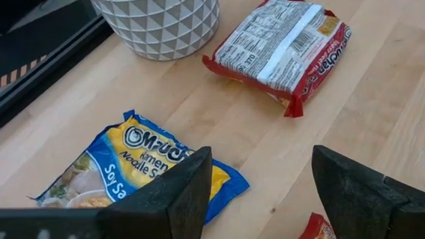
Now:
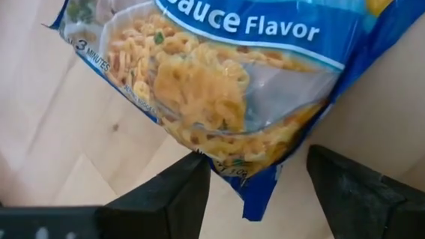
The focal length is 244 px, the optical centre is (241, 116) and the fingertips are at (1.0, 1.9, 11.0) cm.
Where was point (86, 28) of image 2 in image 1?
[58, 201]
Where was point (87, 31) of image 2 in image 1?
[58, 203]
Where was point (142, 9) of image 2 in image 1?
[97, 193]
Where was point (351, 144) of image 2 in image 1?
out of view
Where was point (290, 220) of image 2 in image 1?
out of view
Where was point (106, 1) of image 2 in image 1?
[75, 186]
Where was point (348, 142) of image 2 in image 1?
out of view
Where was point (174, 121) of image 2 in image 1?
out of view
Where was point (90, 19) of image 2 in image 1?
[62, 196]
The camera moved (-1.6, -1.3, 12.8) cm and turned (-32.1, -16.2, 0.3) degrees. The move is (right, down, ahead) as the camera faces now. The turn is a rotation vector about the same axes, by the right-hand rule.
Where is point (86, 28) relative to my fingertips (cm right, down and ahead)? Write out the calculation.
Match in image 1: (58, 201)
Lens distortion: small
With the camera's turn undone = (58, 201) rotated by (32.1, 16.2, -0.3) degrees = (153, 58)
Shift in x = 153 − 86 = 67 px
Pixels from centre = 153 − 241 = -88 px
Depth = (focal length × move right − pixels from centre × move ahead) / shift = (244 × (-1.6) − (-88) × 12.8) / 67 = (-390.4 − (-1126.4)) / 67 = 736 / 67 = 11.0 cm
Right of the camera = (x − centre x) × depth / focal length = (86 − 241) × 11.0 / 244 = -7.0 cm
Down from the camera = (y − centre y) × depth / focal length = (28 − 116) × 11.0 / 244 = -4.0 cm
Offset = (right, down, depth) − fingertips = (-7.0, -4.0, 11.0) − (1.0, 1.9, 11.0) = (-8.0, -5.9, 0.0) cm
Between the fingers? no
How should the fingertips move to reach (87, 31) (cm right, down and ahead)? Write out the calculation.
Match in image 1: (58, 203)
Lens distortion: small
With the camera's turn undone = (58, 203) rotated by (32.1, 16.2, -0.3) degrees = (153, 60)
Shift in x = 153 − 87 = 66 px
Pixels from centre = 153 − 241 = -88 px
Depth = (focal length × move right − pixels from centre × move ahead) / shift = (244 × (-1.6) − (-88) × 12.8) / 66 = (-390.4 − (-1126.4)) / 66 = 736 / 66 = 11.2 cm
Right of the camera = (x − centre x) × depth / focal length = (87 − 241) × 11.2 / 244 = -7.1 cm
Down from the camera = (y − centre y) × depth / focal length = (31 − 116) × 11.2 / 244 = -3.9 cm
Offset = (right, down, depth) − fingertips = (-7.1, -3.9, 11.2) − (1.0, 1.9, 11.0) = (-8.1, -5.8, 0.2) cm
Between the fingers? no
